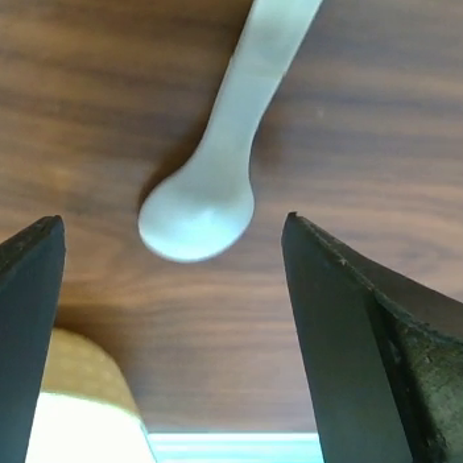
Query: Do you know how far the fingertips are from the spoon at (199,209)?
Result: Around 0.4 inches to the spoon.
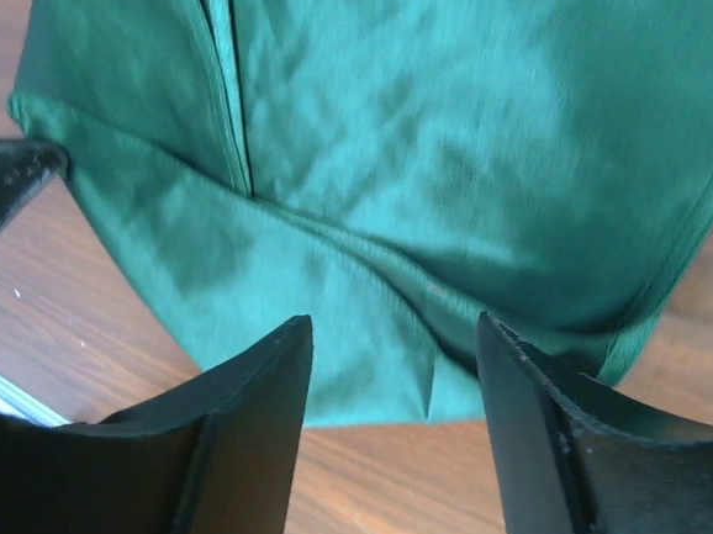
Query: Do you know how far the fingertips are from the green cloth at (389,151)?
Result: Around 2.3 inches to the green cloth.
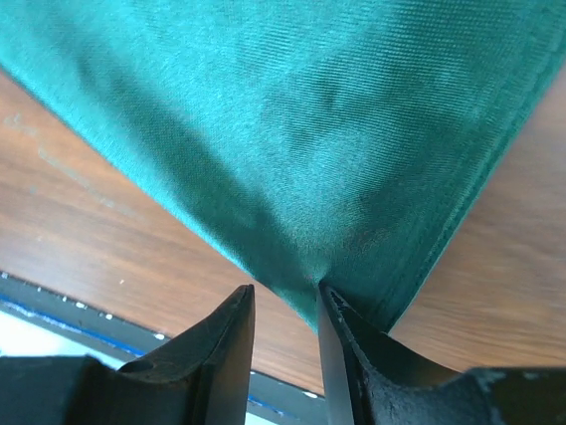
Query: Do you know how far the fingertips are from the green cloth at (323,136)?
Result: Around 2.8 inches to the green cloth.
